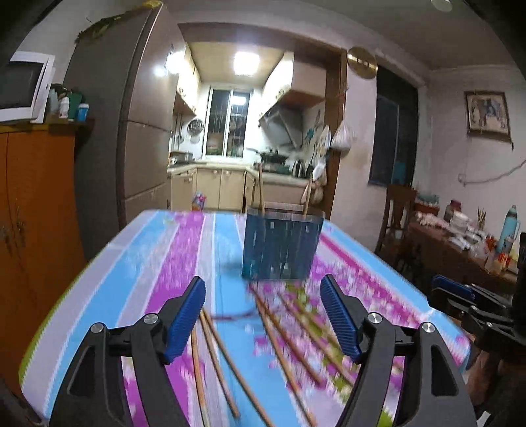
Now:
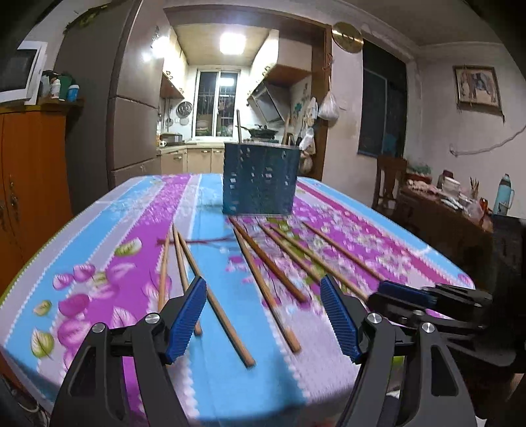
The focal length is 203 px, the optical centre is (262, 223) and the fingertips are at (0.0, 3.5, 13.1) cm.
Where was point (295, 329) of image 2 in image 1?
[314, 409]
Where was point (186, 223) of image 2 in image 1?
[208, 291]
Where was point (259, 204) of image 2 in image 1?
[280, 274]
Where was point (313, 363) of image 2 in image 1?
out of view
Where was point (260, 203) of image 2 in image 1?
[280, 273]
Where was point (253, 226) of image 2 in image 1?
[274, 297]
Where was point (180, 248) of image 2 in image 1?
[207, 326]
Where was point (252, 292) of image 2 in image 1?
[278, 376]
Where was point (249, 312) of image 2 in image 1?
[276, 395]
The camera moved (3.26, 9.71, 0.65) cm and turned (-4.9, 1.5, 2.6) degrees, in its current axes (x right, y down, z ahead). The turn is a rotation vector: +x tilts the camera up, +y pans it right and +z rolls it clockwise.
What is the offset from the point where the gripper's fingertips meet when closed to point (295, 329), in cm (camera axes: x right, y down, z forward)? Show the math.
In image 1: (314, 409)
Lens distortion: too large to triangulate
Estimated depth ≈ 16.2 cm
Right of the camera ≈ 3.0 cm
Down from the camera ≈ 9.5 cm
From the fingertips = (right, down, depth) - fingertips = (3.0, 9.5, 16.2) - (0.0, 3.5, 13.1) = (3.0, 6.0, 3.1) cm
Between the fingers? no
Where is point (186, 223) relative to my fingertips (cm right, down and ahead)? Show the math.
In image 1: (208, 291)
Lens distortion: too large to triangulate
Estimated depth ≈ 34.1 cm
Right of the camera ≈ -13.3 cm
Down from the camera ≈ 0.1 cm
From the fingertips = (right, down, depth) - fingertips = (-13.3, 0.1, 34.1) - (0.0, 3.5, 13.1) = (-13.3, -3.4, 21.0) cm
Between the fingers? no
